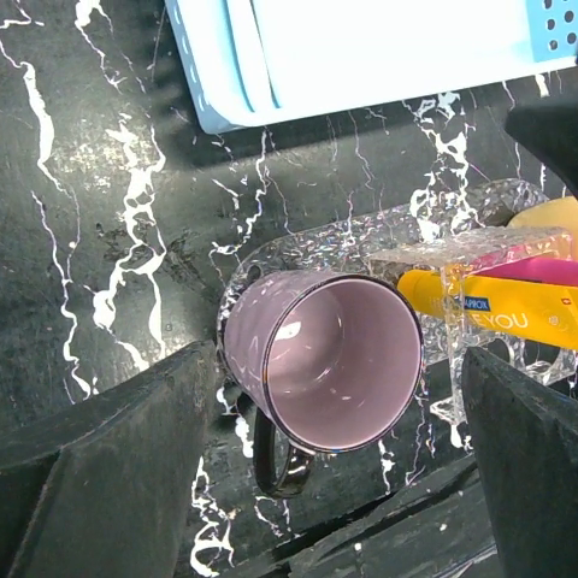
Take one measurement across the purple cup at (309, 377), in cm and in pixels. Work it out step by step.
Real span ~ 9.2 cm
Edges: (249, 393), (421, 348)
Span in the image = sqrt((421 - 249)**2 + (393 - 348)**2) = 178 px
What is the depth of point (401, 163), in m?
0.362
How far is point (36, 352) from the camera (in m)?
0.273
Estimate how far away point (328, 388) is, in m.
0.317
